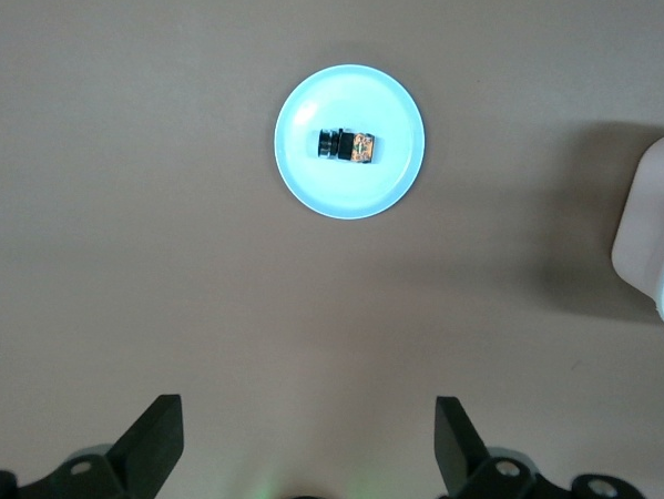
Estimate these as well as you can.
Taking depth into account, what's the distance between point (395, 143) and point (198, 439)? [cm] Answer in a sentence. Measured in 3D, the distance from point (395, 143) to point (198, 439) is 54.0 centimeters.
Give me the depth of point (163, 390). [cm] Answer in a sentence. Relative to the camera, point (163, 390) sits at a depth of 65.5 centimeters.
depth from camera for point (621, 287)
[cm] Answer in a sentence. Point (621, 287) appears at a camera distance of 58.3 centimeters.
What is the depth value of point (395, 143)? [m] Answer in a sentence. In camera coordinates, point (395, 143) has a depth of 0.542 meters.
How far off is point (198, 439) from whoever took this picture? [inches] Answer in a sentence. Point (198, 439) sits 26.6 inches from the camera.
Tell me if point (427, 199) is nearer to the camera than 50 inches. Yep.
